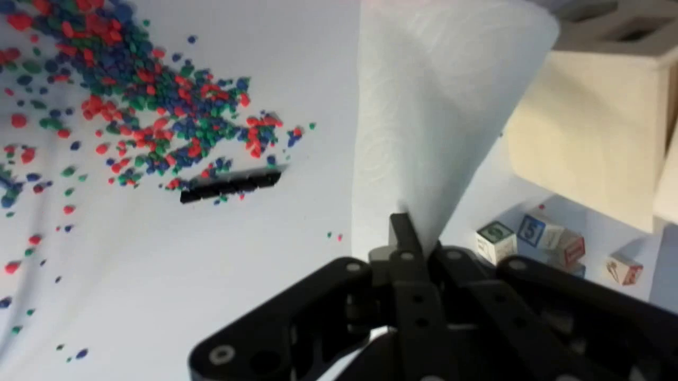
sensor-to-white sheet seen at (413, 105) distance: 153 mm
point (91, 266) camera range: 294 mm
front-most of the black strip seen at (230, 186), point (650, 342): Point (650, 342)
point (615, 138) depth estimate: 283 mm
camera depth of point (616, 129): 279 mm
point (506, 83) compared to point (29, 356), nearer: Point (506, 83)
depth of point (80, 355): 319 mm
